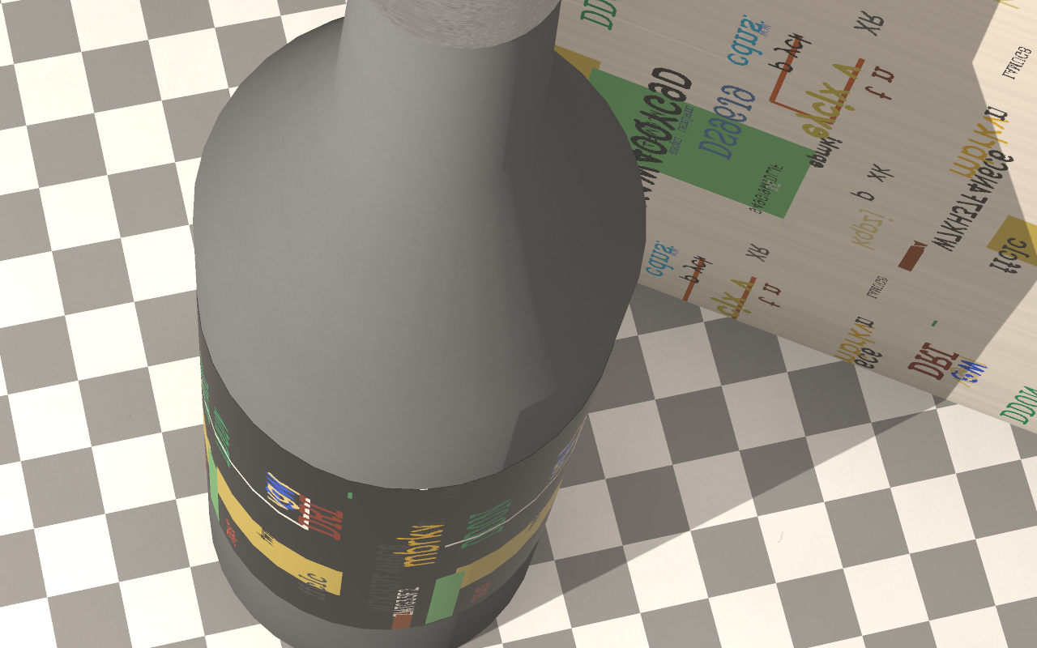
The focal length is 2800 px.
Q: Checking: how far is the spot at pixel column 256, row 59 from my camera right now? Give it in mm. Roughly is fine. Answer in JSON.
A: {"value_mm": 676}
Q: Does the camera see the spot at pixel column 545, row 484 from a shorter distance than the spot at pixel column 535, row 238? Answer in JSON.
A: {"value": false}
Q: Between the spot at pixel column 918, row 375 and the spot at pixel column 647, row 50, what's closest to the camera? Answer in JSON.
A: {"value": "spot at pixel column 647, row 50"}
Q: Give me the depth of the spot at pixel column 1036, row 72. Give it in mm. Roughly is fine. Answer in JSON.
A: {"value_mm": 505}
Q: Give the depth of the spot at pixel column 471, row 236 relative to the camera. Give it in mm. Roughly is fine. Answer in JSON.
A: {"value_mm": 423}
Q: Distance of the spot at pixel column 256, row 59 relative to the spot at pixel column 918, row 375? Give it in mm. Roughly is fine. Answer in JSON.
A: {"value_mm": 176}
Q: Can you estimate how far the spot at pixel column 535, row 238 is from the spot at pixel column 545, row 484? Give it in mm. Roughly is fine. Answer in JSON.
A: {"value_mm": 110}
